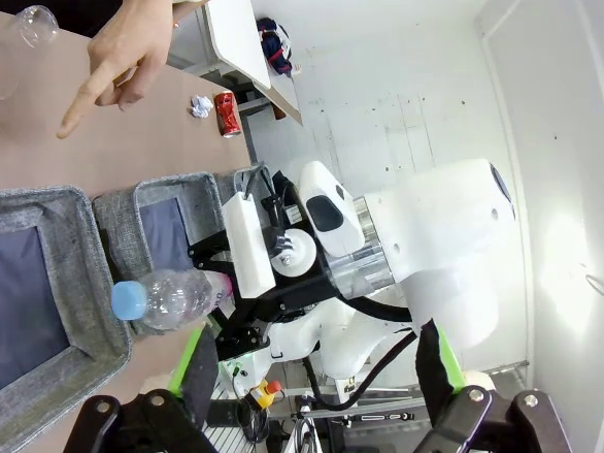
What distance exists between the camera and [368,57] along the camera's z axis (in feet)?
11.117

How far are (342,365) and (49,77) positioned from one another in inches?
36.17

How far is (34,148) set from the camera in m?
0.392

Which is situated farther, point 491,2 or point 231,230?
point 491,2

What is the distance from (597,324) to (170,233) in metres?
2.724

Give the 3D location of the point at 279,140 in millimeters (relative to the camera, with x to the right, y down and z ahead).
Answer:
(-224, -872, 3734)

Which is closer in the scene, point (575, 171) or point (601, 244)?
point (601, 244)

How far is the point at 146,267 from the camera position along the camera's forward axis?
1.545 feet

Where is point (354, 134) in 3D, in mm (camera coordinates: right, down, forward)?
(510, -898, 3556)

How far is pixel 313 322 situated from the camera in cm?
101.7

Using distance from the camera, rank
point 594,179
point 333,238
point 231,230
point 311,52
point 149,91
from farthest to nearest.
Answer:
point 311,52, point 594,179, point 149,91, point 333,238, point 231,230

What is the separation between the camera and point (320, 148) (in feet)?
11.980

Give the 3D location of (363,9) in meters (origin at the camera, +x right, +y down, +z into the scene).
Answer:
(0.513, -1.804, 2.721)

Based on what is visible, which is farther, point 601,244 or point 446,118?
point 446,118

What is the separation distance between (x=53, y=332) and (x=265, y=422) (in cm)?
94.2

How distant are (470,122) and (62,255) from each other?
3.591 meters

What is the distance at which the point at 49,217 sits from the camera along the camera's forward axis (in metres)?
0.388

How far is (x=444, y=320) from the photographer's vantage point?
327 mm

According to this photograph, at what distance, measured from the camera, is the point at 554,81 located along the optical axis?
2020 millimetres

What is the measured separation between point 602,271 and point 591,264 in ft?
0.511

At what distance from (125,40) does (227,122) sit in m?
0.705

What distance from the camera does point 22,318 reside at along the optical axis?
32.8 cm

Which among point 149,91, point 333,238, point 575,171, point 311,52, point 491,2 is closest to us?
point 333,238
